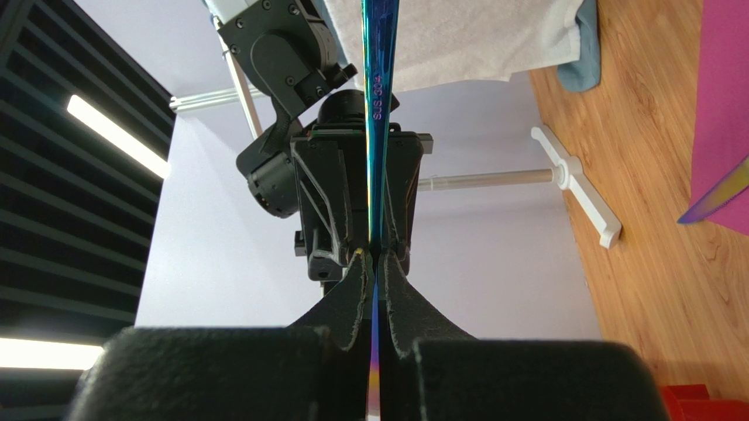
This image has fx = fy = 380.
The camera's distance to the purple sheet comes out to 33cm.
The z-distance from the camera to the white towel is 60cm.
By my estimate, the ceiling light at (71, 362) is 243cm from the camera.
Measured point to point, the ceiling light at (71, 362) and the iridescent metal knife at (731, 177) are 326cm apart.
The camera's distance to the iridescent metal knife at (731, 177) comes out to 32cm.
